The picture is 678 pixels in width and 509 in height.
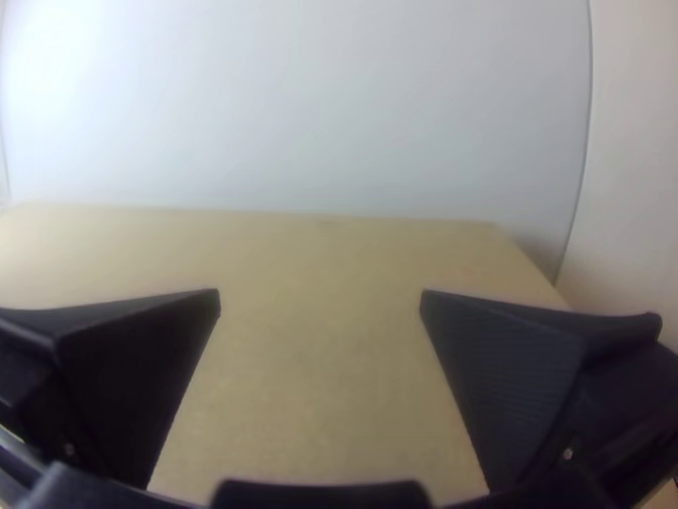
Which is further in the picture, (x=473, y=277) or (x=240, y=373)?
(x=473, y=277)

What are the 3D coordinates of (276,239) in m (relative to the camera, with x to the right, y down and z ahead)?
(-0.091, -0.021, 0.468)

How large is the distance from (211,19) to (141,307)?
687 millimetres

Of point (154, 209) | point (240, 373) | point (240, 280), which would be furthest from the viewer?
point (154, 209)

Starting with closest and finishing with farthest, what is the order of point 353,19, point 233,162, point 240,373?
point 240,373 < point 353,19 < point 233,162

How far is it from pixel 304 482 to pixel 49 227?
662mm

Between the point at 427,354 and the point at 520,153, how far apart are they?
0.549m

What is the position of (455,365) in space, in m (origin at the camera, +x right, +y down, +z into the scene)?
(0.034, 0.033, 0.087)

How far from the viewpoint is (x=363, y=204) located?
67.5cm

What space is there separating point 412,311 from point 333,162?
404mm

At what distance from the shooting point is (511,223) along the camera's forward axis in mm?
678

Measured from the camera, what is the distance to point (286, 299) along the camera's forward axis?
0.343 meters

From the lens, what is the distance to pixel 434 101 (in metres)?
0.565

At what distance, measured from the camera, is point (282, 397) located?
227mm

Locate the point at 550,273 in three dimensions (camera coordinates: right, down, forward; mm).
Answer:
(569, 68, 738)

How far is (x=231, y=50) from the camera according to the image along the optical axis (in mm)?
531

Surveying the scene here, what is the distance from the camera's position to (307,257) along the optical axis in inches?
16.70

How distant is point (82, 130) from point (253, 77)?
52.4cm

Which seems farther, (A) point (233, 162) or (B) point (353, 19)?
(A) point (233, 162)

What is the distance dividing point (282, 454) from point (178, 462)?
0.230ft

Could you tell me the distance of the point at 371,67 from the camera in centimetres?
54.2

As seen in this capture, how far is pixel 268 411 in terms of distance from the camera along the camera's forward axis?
21.4 centimetres

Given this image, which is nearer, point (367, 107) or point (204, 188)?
point (367, 107)
